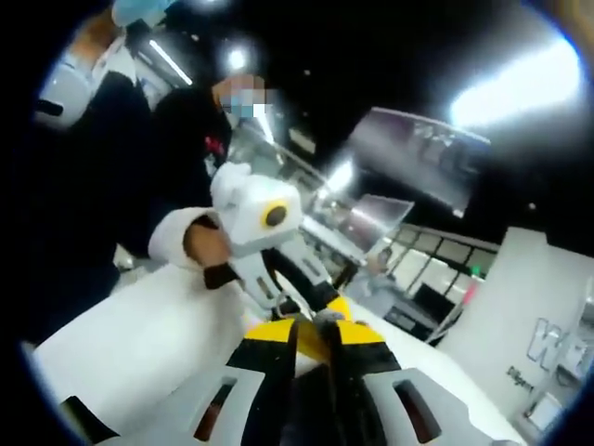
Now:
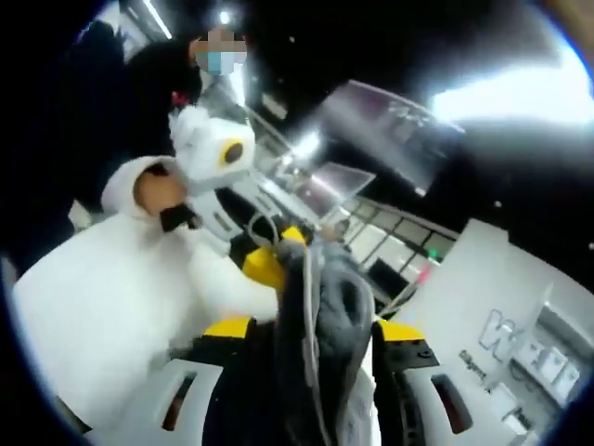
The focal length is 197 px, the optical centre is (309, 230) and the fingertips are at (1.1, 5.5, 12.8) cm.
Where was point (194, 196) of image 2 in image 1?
[238, 257]
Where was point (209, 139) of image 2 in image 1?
[250, 200]
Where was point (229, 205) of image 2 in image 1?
[276, 266]
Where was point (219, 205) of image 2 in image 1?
[264, 268]
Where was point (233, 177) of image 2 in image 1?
[279, 238]
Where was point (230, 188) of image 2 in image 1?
[277, 248]
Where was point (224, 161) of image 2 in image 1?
[267, 223]
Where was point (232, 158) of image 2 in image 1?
[276, 221]
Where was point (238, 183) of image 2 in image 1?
[286, 243]
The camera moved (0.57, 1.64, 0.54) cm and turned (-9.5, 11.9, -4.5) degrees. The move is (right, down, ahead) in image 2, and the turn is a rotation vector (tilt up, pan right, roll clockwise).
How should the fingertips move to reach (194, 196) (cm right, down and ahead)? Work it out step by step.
Match in image 1: (238, 257)
Lens distortion: too large to triangulate
Depth by eye ≈ 15.9 cm
Right of the camera ≈ -10.8 cm
Down from the camera ≈ -3.2 cm
From the fingertips = (right, down, depth) − fingertips = (-10.8, -3.2, 15.9) − (1.1, 5.5, 12.8) = (-11.9, -8.7, 3.1) cm
Would closing now pinch that exact spot? no
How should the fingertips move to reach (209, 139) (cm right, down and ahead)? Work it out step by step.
Match in image 1: (250, 200)
Lens distortion: too large to triangulate
Depth by eye ≈ 13.5 cm
Right of the camera ≈ -8.3 cm
Down from the camera ≈ -7.5 cm
From the fingertips = (right, down, depth) − fingertips = (-8.3, -7.5, 13.5) − (1.1, 5.5, 12.8) = (-9.4, -13.0, 0.7) cm
Would closing now pinch that exact spot? no
